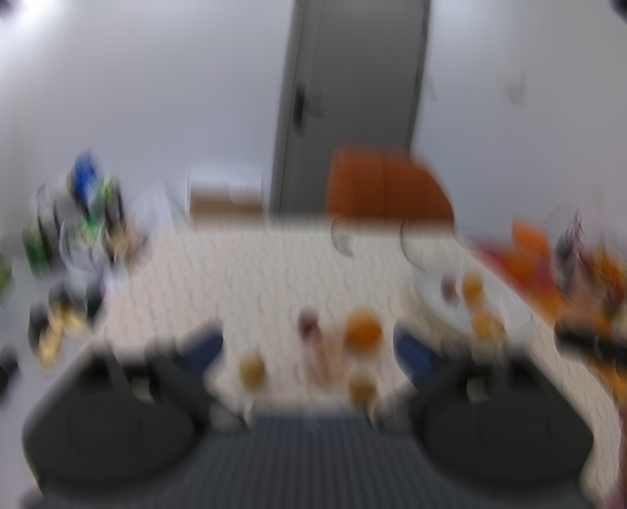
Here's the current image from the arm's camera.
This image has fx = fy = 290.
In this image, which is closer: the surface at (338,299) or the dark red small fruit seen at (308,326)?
The dark red small fruit seen at (308,326)
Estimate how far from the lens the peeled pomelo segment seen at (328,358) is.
28.3 centimeters
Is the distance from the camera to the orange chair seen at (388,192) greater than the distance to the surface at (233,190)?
No
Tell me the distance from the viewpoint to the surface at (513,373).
7.7 centimeters
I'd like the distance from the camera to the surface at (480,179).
120.1 centimeters
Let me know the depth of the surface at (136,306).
32.5 centimeters
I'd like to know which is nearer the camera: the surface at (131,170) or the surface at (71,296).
The surface at (71,296)
